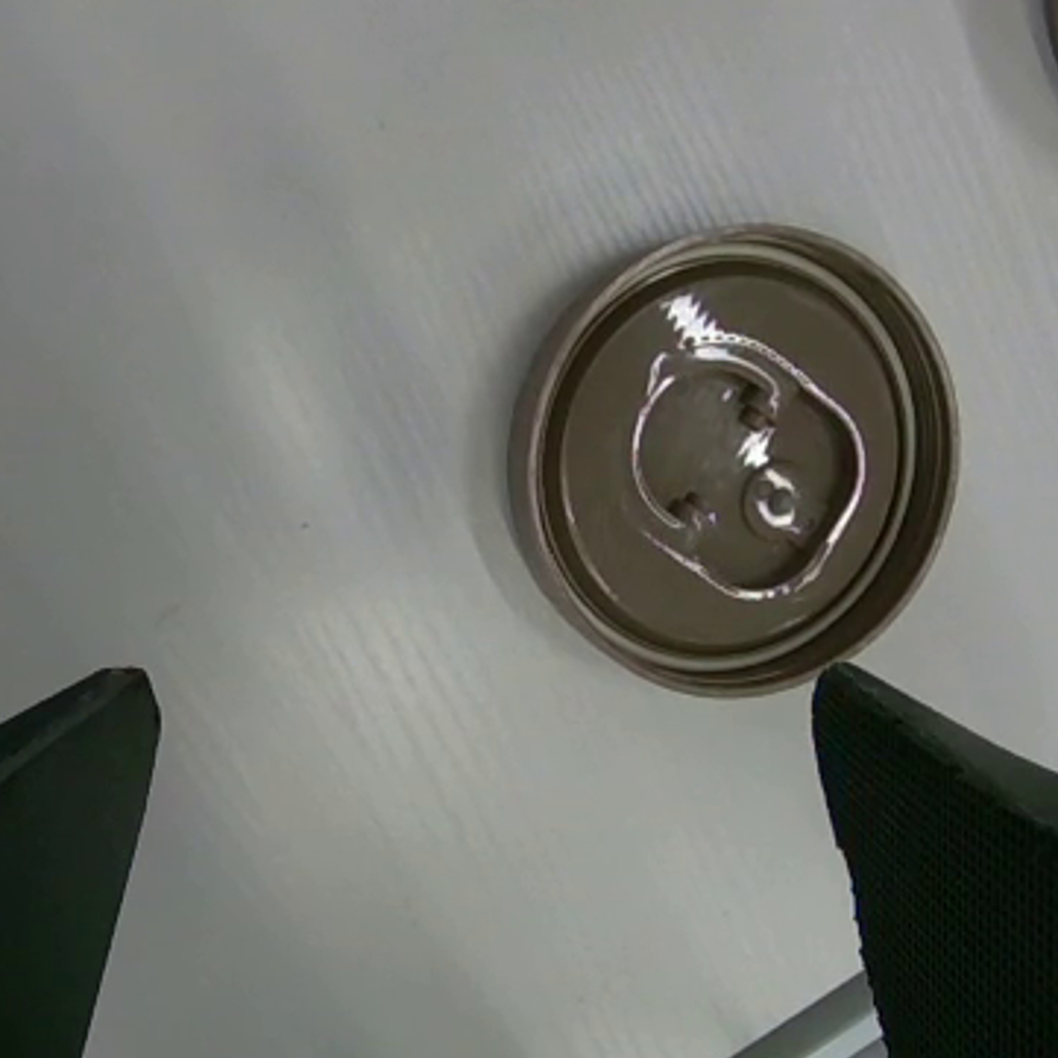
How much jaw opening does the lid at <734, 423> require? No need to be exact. roughly 11 cm
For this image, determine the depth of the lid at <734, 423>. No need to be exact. roughly 29 cm
